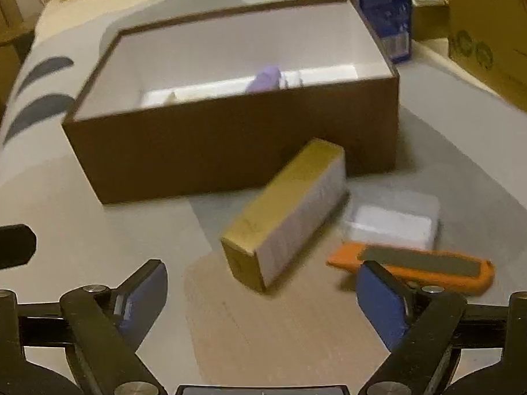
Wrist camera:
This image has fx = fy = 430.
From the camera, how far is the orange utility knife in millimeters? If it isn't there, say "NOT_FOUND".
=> Its depth is about 326 millimeters.
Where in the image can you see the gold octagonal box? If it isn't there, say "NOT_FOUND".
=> NOT_FOUND
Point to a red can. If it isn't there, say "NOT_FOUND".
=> NOT_FOUND
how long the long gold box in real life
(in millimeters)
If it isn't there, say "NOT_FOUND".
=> Somewhere around 153 millimeters.
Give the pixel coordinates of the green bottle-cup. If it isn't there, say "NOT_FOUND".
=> NOT_FOUND
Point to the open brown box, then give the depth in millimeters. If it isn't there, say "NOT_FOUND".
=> [217, 136], 417 millimeters
